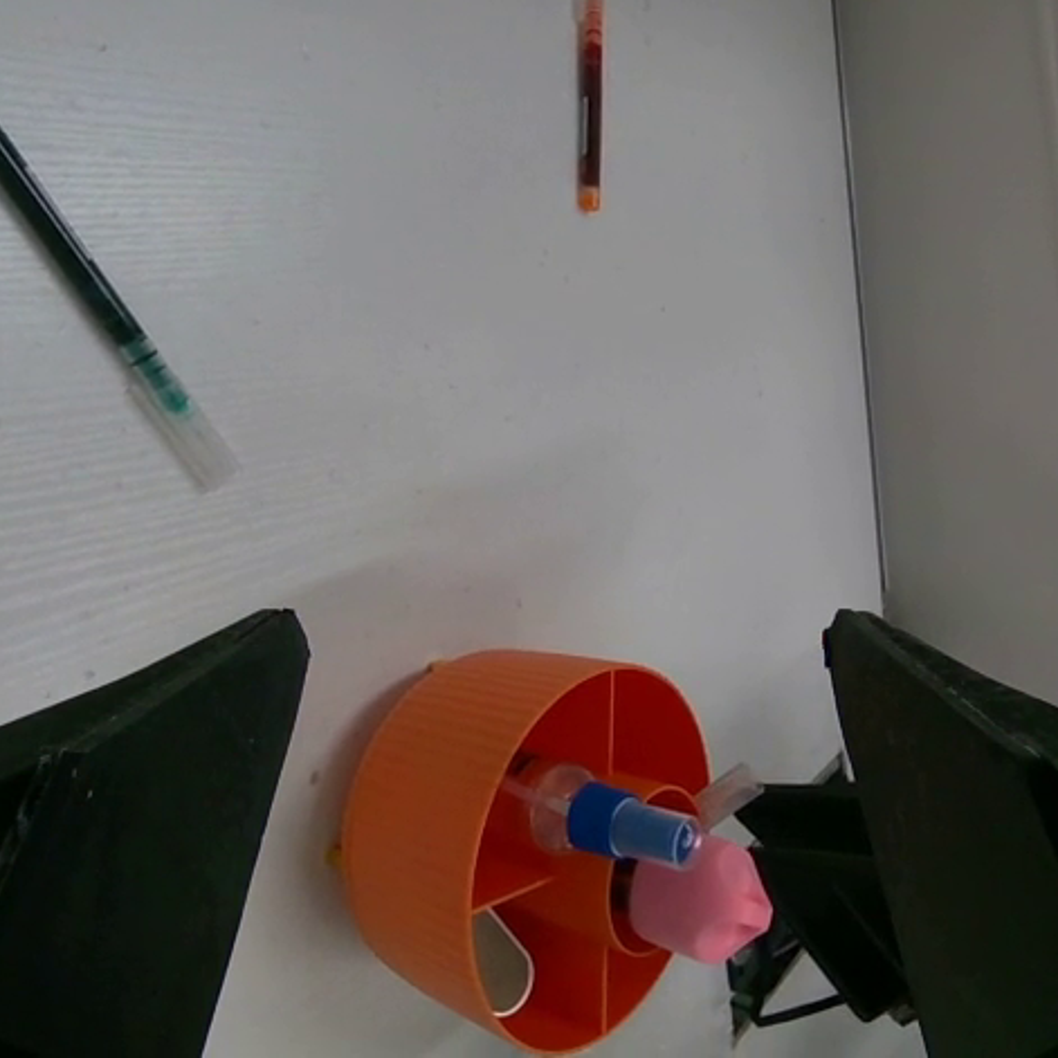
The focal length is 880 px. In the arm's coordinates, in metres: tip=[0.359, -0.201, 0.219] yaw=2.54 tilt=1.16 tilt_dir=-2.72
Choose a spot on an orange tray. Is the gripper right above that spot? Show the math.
Orange tray: pixel (436, 845)
Spot straight below the gripper: (91, 590)
Gap right in the image: about 0.083 m
Gap up in the image: about -0.089 m
Image right, in the arm's axes = (cos(yaw), sin(yaw)) = (cos(2.54), sin(2.54)) = (-0.824, 0.566)
Image up, in the arm's axes = (-sin(yaw), cos(yaw)) = (-0.566, -0.824)
Move = gap right * image right + gap up * image up = 0.083 * (-0.824, 0.566) + (-0.089) * (-0.566, -0.824) = (-0.018, 0.120) m
New position = tip + move = (0.359, -0.201) + (-0.018, 0.120) = (0.341, -0.081) m
Distance to move = sqrt((-0.018)^2 + 0.120^2) = 0.121 m
Lined up (within 0.02 m)? 0.121 >= 0.02, so no
